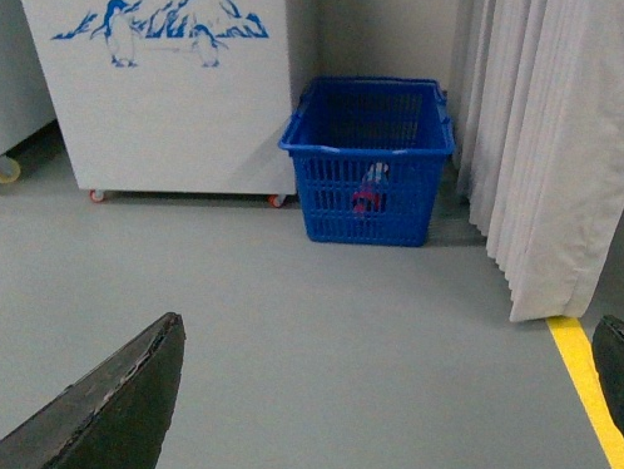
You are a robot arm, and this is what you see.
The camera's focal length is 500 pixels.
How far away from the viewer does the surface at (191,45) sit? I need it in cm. 97.6 cm from the camera.
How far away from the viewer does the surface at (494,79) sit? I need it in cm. 91.3 cm from the camera.
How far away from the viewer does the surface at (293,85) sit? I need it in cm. 105.0 cm from the camera.
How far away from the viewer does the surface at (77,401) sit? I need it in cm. 7.7 cm from the camera.
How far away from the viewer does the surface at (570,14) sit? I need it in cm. 61.5 cm from the camera.
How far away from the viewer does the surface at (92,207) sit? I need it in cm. 124.9 cm from the camera.
